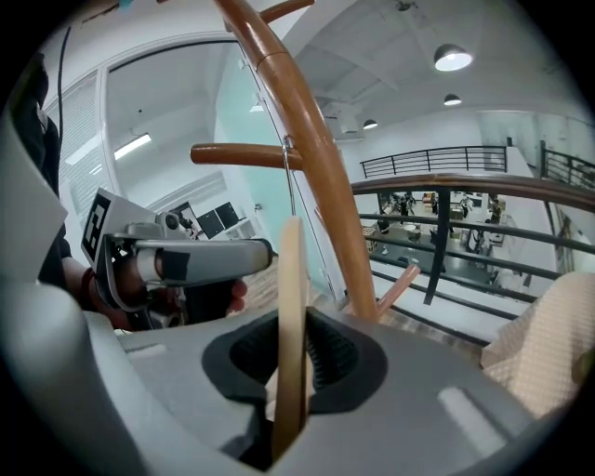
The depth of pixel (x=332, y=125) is 3.71 meters.
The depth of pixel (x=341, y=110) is 2.94 meters.
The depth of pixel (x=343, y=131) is 3.21 meters.
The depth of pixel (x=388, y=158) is 5.34 meters.
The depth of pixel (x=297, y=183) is 0.90 meters.
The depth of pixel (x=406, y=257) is 4.14 meters.
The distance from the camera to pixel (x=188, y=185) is 2.76 meters.
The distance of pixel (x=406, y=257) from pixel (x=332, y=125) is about 5.05 meters.
